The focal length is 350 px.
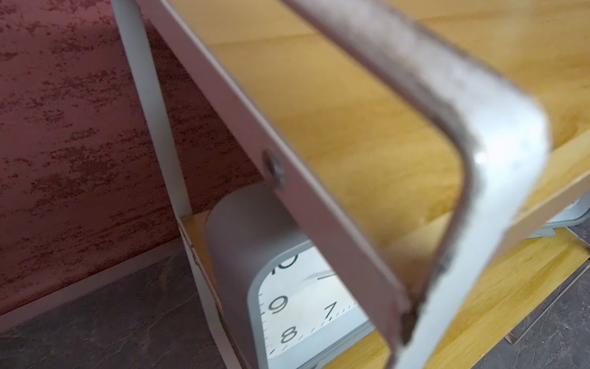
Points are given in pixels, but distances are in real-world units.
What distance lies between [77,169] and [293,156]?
0.379m

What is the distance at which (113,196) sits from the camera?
0.430m

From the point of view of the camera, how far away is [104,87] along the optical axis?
1.197 ft

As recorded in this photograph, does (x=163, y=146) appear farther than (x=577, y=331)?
No

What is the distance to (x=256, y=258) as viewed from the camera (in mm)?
143

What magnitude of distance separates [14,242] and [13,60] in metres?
0.170

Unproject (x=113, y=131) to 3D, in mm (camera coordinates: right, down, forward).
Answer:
(-168, -45, 391)

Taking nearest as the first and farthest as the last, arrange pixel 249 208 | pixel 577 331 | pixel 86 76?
pixel 249 208 < pixel 86 76 < pixel 577 331

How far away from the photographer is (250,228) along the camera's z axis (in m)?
0.150

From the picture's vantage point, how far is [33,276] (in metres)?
0.431

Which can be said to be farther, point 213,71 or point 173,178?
point 173,178

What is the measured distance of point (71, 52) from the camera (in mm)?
337

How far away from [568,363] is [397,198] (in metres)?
0.461

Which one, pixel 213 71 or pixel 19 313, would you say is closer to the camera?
pixel 213 71

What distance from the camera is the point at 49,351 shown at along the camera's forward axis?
0.384 metres

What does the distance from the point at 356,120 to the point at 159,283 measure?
1.340ft

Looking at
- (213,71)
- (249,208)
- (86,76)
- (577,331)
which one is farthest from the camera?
(577,331)

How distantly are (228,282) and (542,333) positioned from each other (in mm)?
419

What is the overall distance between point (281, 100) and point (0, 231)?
404 mm

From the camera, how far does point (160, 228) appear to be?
1.600ft

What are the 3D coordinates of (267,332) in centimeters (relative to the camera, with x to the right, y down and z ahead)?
(-1.2, 6.6, 17.2)

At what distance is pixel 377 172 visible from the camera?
69 millimetres

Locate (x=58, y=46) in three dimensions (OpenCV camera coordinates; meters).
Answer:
(-0.177, -0.099, 0.330)
